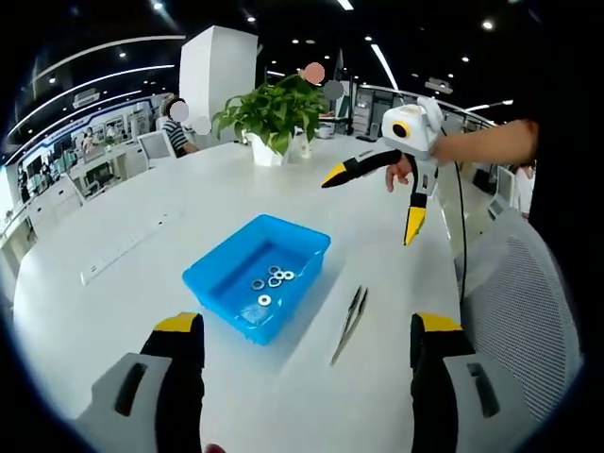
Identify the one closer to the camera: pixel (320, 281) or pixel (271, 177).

Pixel (320, 281), it seems.

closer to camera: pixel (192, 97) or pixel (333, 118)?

Pixel (333, 118), I think.

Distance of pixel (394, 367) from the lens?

Roughly 0.162 m from the viewpoint.

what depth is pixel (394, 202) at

Maybe 0.505 m.

